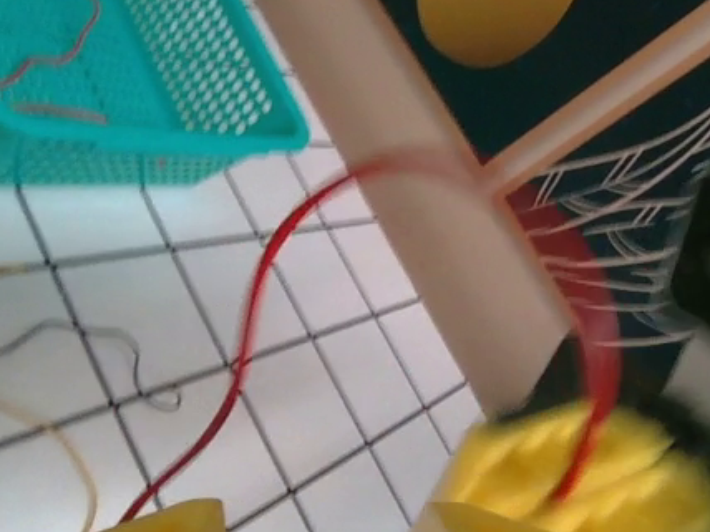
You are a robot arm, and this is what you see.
(1) The spot at pixel 176,367 is how far from the camera (centimeters)? Leave out the unit.
Solution: 43.7
(2) The spot at pixel 335,231 is how far from the camera (centimeters)? Leave out the unit.
Solution: 66.2
(3) The spot at pixel 471,362 is how far from the camera (centimeters)? Leave out the unit.
Solution: 76.2
(4) The spot at pixel 485,322 is how far from the camera (centimeters)? Leave out the unit.
Solution: 74.8
(5) The spot at pixel 382,431 is how far from the camera (centimeters)? Leave out the unit.
Solution: 55.5
(6) The spot at pixel 418,280 is how far from the camera (centimeters)? Leave out the unit.
Solution: 78.5
(7) Is it more than 100 cm from the camera to the spot at pixel 481,309? Answer yes or no.
Solution: no
